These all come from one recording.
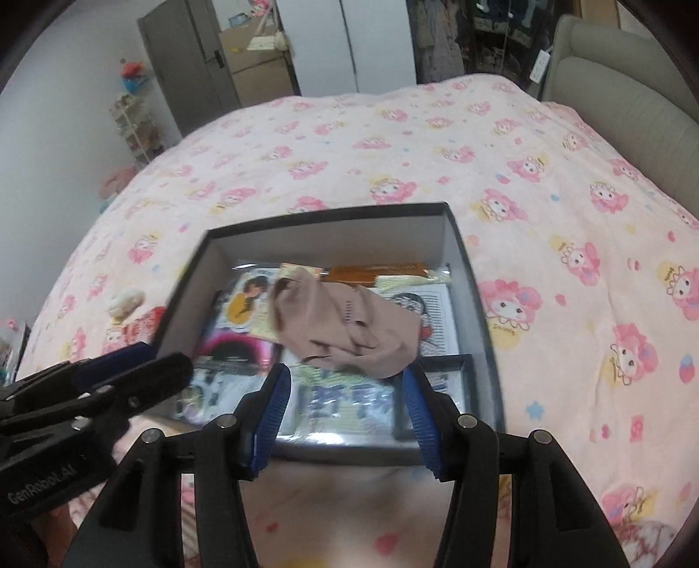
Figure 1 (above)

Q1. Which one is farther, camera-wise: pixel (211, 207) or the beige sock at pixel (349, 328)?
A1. Pixel (211, 207)

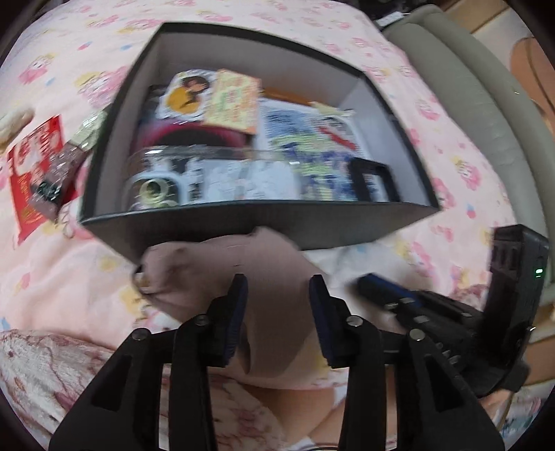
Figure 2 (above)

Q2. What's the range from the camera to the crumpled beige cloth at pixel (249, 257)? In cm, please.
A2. 12.0 cm

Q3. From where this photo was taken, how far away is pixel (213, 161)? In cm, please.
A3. 15.8 cm

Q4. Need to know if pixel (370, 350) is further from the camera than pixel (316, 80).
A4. No

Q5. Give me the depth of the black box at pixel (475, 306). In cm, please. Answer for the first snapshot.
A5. 19.0 cm

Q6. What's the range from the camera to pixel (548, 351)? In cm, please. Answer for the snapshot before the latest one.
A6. 22.6 cm

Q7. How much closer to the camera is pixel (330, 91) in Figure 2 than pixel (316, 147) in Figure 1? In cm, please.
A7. 31.9 cm

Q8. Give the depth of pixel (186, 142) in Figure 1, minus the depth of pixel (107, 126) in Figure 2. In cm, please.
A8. 81.9 cm

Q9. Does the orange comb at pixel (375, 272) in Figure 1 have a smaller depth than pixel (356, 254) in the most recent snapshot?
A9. No

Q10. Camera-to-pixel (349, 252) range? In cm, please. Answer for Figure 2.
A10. 22.5 cm

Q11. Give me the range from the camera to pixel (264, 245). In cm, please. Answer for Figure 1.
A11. 32.1 cm

